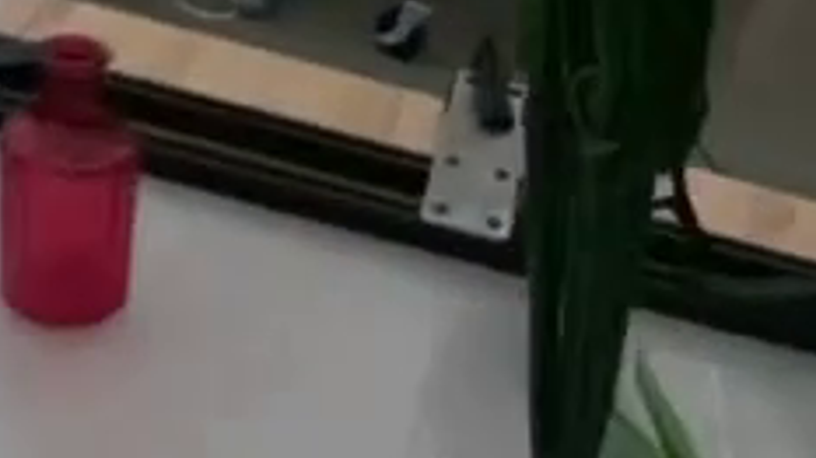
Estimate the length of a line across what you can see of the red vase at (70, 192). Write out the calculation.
Actual size ≈ 13.0 cm
Edge pixels: (70, 36), (70, 326)
Size in the image = 326 - 36 = 290 px
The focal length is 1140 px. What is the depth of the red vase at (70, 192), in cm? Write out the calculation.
Depth = focal length · actual size / size in the image = 1140 · 13.0 / 290 = 51.1 cm
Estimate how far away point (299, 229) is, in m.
0.627
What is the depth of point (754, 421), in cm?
58.8
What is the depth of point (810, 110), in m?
2.934
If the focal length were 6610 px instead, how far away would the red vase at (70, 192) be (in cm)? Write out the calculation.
Depth = focal length · actual size / size in the image = 6610 · 13.0 / 290 = 296.3 cm
